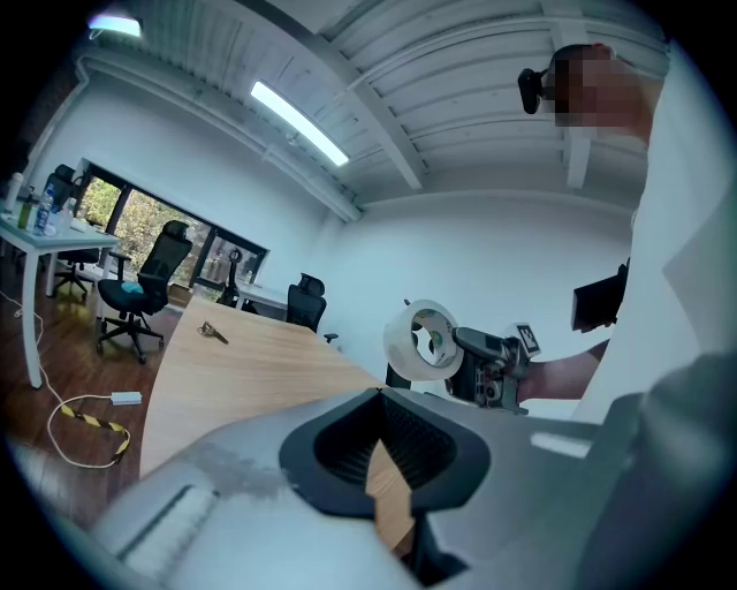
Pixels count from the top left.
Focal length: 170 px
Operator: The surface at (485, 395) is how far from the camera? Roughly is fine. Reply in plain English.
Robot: The distance between the lens and the surface at (485, 395) is 0.2 m.
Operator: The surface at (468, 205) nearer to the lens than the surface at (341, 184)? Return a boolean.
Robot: true
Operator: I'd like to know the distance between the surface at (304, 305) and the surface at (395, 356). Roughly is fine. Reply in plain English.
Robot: Straight-line distance, the surface at (304, 305) to the surface at (395, 356): 1.5 m.
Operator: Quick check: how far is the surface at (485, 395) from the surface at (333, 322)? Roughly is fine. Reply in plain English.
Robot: The surface at (485, 395) and the surface at (333, 322) are 2.1 m apart.
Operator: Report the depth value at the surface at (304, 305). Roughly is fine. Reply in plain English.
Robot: The camera sees the surface at (304, 305) at a depth of 1.6 m.
